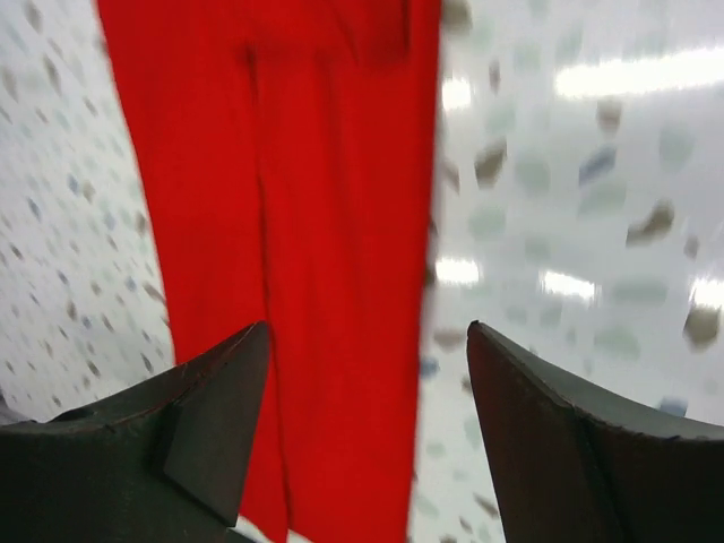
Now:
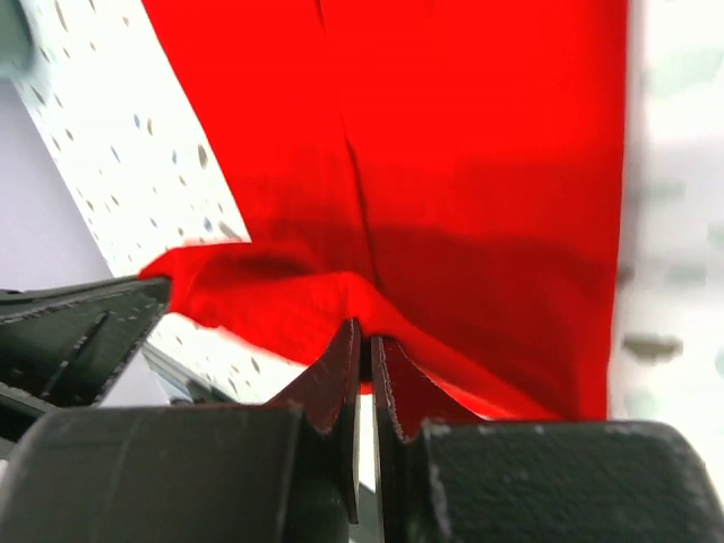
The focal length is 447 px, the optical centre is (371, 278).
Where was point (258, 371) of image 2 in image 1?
hidden
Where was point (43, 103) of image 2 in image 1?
out of view
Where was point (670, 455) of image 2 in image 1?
on the gripper
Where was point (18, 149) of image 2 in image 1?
out of view
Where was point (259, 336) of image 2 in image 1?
hidden
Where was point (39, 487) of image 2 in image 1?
on the gripper
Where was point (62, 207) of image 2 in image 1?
out of view
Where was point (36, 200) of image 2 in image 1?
out of view
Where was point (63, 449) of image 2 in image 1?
on the gripper
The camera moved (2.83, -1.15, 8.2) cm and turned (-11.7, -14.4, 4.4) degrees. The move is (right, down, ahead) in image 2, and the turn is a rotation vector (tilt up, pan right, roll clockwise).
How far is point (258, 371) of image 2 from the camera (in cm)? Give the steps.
Match in image 1: hidden, so can't triangulate
Depth by eye ~ 44.0 cm
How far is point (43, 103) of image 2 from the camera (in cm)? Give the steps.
Match in image 1: out of view, so can't triangulate
Depth by eye ~ 51.0 cm
